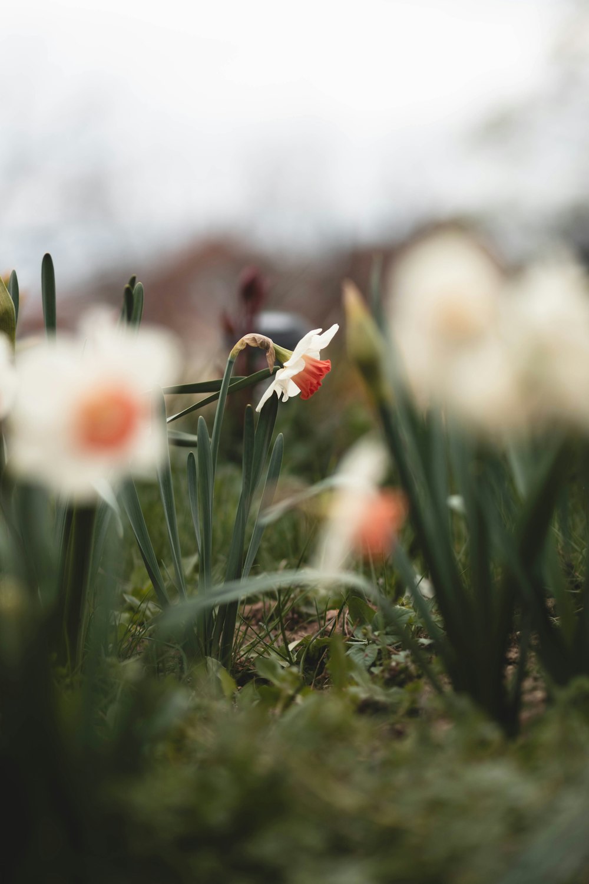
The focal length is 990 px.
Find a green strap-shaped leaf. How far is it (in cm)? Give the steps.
Position in the image: (204, 530)
Edges: (202, 416), (209, 655)
Size in pixels = √((209 − 202)² + (655 − 416)²) = 239 px
True size ≈ 15.0 cm
Distance from the camera = focal length × true size ÷ size in pixels = 990 × 15.0 ÷ 239 = 62.1 cm
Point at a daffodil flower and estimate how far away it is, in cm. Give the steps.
Position in the image: (89, 408)
Edges: (35, 480), (149, 330)
Size in pixels = √((149 − 35)² + (480 − 330)²) = 188 px
True size ≈ 8.1 cm
Distance from the camera = focal length × true size ÷ size in pixels = 990 × 8.1 ÷ 188 = 42.7 cm
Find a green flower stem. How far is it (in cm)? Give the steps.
Position in the image: (76, 585)
Edges: (69, 668), (85, 505)
Size in pixels = √((85 − 69)² + (668 − 505)²) = 164 px
True size ≈ 9.1 cm
Distance from the camera = focal length × true size ÷ size in pixels = 990 × 9.1 ÷ 164 = 54.9 cm
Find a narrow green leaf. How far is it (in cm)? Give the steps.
Position in the image: (245, 513)
Edges: (224, 664), (274, 396)
Size in pixels = √((274 − 224)² + (664 − 396)²) = 273 px
True size ≈ 17.2 cm
Distance from the camera = focal length × true size ÷ size in pixels = 990 × 17.2 ÷ 273 = 62.4 cm
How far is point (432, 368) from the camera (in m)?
0.46
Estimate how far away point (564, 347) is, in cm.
43.8
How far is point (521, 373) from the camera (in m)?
0.44
